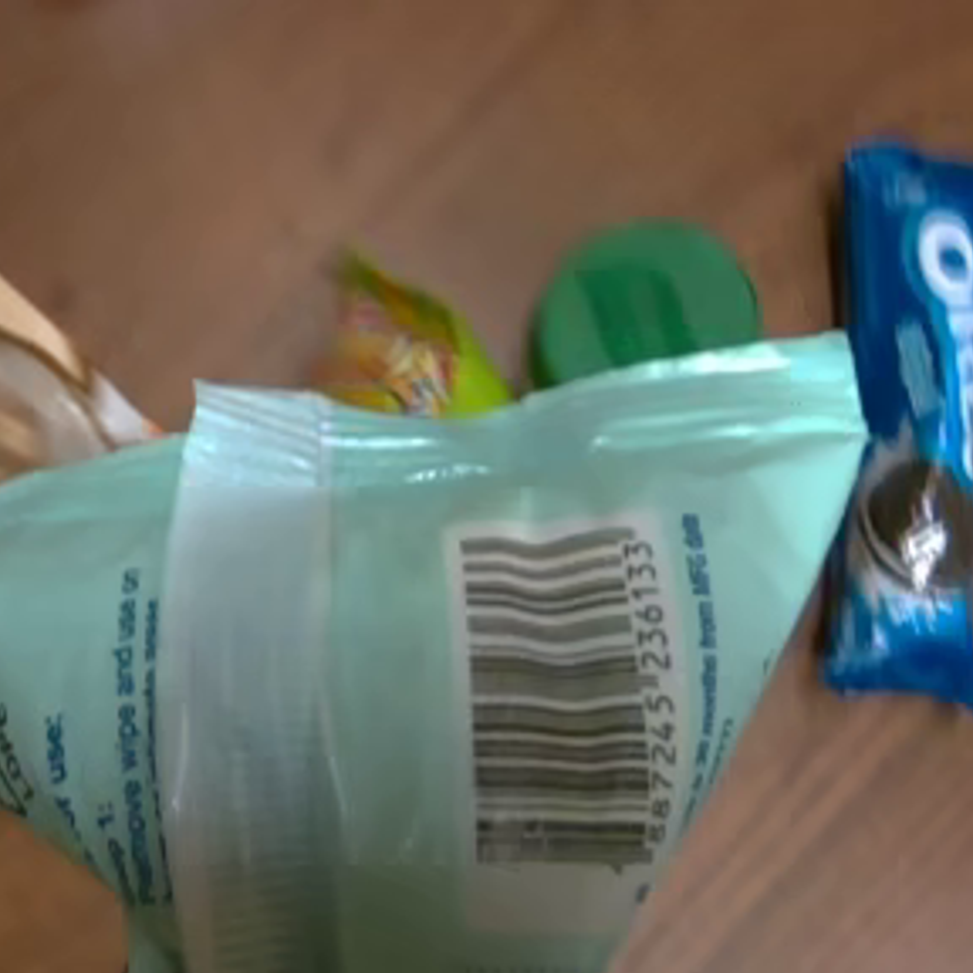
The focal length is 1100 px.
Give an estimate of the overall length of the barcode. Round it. It's about 2 cm long.
